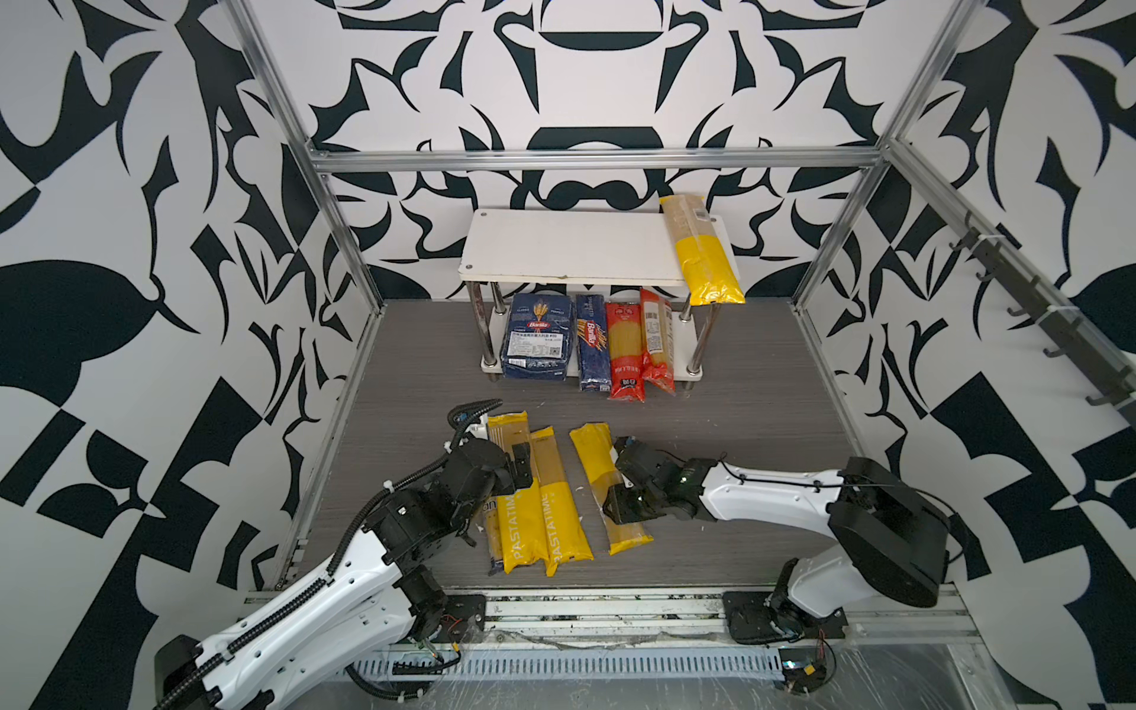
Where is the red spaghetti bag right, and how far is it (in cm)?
(625, 348), 101.6 cm
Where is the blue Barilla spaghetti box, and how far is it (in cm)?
(591, 315), 106.6 cm
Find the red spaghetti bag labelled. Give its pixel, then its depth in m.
(656, 318), 1.053 m
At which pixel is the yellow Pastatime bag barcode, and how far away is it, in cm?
(707, 268), 77.2 cm
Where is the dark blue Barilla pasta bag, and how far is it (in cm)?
(536, 326), 99.6 cm
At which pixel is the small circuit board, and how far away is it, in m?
(804, 667), 0.711 m
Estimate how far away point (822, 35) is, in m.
0.781
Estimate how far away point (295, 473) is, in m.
0.925
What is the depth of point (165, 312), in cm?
62.2
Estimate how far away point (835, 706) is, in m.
0.679
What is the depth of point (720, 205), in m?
1.059
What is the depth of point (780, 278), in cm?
121.0
